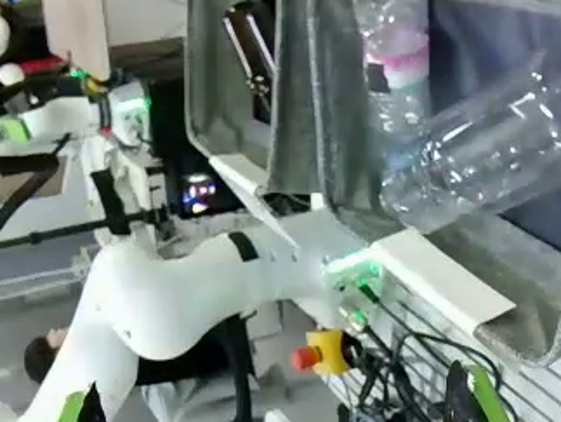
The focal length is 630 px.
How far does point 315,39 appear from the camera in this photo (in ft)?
1.600

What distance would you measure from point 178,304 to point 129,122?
3.502 ft

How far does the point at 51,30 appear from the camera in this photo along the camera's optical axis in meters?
2.099

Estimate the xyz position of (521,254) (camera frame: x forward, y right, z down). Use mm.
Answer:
(436, 176, 30)

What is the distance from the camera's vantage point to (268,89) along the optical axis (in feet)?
2.259

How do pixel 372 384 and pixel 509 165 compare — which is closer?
pixel 509 165

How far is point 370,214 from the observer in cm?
53.2

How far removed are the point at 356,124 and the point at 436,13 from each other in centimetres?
11.4

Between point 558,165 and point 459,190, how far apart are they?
0.086 meters

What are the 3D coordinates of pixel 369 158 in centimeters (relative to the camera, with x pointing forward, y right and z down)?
(53.4, 7.6, -4.5)

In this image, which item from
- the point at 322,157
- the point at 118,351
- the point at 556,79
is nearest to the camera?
the point at 556,79

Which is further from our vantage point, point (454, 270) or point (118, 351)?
point (118, 351)

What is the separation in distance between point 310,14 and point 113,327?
0.457m

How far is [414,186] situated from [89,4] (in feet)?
4.534

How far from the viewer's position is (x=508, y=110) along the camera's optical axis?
1.373 ft

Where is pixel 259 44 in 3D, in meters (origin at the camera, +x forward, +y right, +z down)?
(0.668, -0.022, -0.181)

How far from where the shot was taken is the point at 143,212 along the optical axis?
1.700 m

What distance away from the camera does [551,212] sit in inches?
16.36

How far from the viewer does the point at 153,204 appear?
1697 millimetres

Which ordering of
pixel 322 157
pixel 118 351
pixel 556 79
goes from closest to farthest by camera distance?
pixel 556 79, pixel 322 157, pixel 118 351

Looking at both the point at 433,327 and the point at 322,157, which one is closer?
the point at 322,157

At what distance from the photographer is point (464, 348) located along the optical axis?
0.704 m

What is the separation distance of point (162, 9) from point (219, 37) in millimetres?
1135
